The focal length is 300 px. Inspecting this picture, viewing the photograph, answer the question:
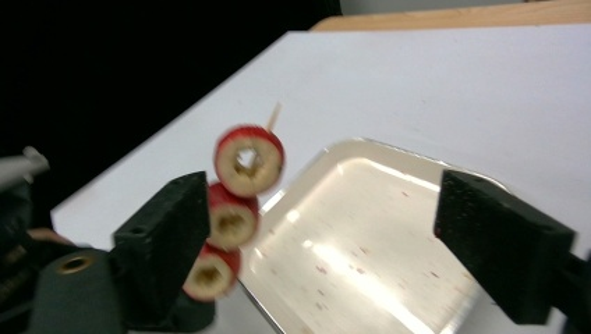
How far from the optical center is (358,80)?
0.37 m

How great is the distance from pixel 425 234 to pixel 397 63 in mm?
236

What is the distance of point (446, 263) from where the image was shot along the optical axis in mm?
176

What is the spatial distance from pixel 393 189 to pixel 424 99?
11.6cm

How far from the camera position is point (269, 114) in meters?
0.40

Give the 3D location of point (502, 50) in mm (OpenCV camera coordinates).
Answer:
(204, -114, 296)

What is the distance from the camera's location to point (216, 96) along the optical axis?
521 mm

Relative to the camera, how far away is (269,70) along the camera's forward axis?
507 mm

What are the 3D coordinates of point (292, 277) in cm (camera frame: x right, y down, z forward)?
(-0.2, 7.7, 21.1)

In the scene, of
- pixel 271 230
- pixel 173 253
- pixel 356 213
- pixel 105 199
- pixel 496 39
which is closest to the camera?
pixel 173 253

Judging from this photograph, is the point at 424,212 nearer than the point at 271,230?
Yes

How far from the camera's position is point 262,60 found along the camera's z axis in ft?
1.82

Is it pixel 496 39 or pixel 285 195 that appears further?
pixel 496 39

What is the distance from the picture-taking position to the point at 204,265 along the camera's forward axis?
0.446 feet

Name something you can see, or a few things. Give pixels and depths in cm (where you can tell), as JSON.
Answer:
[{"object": "tray", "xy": [363, 244], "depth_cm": 20.6}, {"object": "slices", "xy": [248, 162]}]

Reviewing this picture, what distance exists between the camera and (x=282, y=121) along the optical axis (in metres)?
0.37

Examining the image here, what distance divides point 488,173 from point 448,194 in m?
0.15

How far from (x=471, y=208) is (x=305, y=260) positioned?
15.5 centimetres
